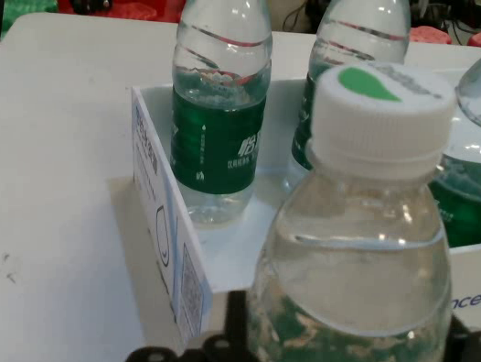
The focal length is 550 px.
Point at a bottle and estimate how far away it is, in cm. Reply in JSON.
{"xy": [224, 37], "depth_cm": 30.5}
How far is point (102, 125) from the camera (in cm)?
48.9
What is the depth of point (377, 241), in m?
0.14
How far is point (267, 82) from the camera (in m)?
0.33
